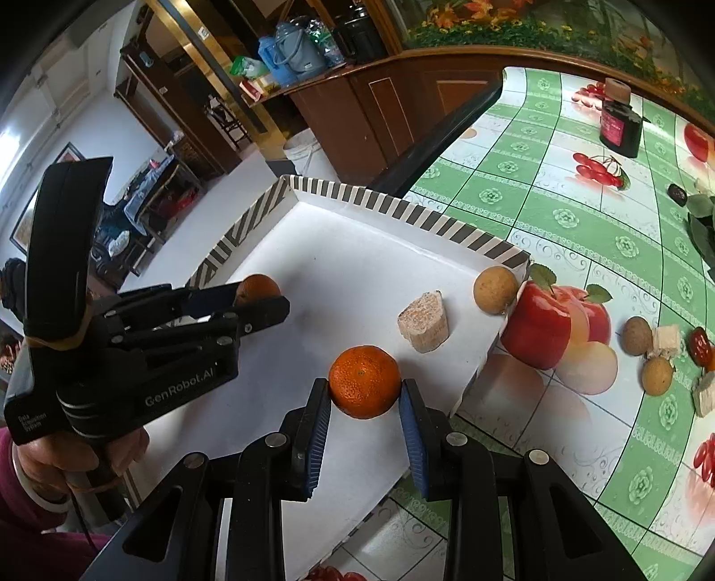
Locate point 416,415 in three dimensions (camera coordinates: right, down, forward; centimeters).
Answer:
(2.0, 3.4, 9.0)

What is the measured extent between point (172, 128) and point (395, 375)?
4561mm

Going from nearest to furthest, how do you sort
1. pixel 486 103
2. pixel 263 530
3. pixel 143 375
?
pixel 263 530 < pixel 143 375 < pixel 486 103

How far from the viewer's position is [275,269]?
8.94 inches

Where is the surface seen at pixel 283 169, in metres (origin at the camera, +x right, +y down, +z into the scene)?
(-0.596, -1.154, 1.861)

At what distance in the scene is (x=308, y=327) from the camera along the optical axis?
19.2 centimetres

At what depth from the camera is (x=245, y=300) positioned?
6.42 inches

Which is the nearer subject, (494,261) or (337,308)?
(494,261)

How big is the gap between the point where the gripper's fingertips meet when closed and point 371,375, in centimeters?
2.3

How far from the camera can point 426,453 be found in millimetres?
73

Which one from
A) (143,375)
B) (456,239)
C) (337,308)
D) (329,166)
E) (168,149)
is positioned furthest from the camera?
(168,149)

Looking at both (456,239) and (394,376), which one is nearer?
(394,376)

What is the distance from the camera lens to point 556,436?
0.366 feet

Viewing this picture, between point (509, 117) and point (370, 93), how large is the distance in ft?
3.303

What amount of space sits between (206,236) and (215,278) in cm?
239.4

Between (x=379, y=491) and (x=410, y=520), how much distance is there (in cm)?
2.5

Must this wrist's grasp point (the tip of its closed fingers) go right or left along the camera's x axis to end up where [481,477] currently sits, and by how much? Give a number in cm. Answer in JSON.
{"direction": "right", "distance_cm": 3.1}

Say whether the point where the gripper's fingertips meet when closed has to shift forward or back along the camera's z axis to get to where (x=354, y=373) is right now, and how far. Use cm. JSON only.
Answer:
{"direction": "back", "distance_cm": 1.8}

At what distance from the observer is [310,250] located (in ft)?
0.733

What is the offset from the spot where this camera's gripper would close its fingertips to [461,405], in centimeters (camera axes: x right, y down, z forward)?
(5.6, 1.3, 1.3)

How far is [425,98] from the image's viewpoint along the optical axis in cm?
91.6

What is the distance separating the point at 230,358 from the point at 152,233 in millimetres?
3666

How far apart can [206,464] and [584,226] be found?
0.266 meters

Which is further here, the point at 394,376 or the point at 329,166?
the point at 329,166

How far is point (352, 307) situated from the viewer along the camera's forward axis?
0.188m

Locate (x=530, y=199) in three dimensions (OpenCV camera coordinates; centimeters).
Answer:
(14.5, -10.1, 18.5)

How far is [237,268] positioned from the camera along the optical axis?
0.242m
